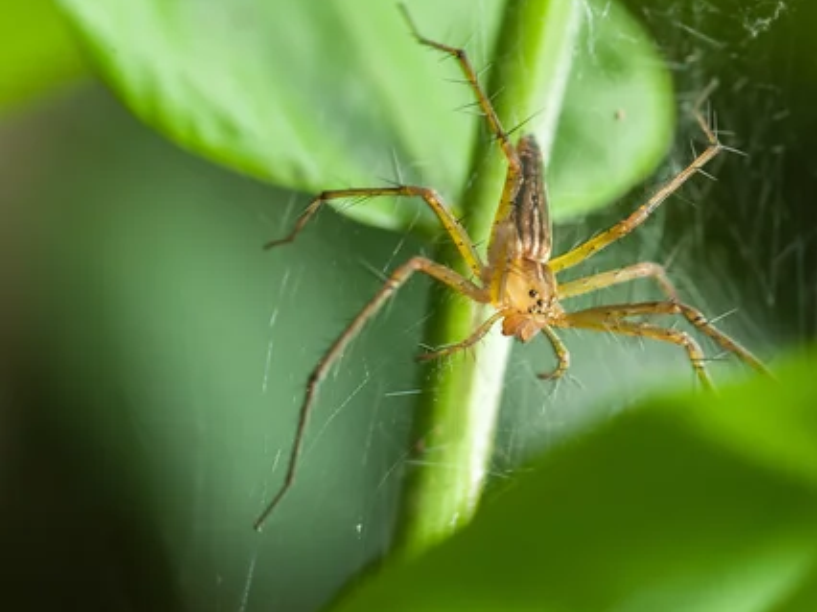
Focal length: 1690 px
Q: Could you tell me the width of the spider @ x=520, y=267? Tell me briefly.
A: The physical width of the spider @ x=520, y=267 comes out to 1.6 cm.
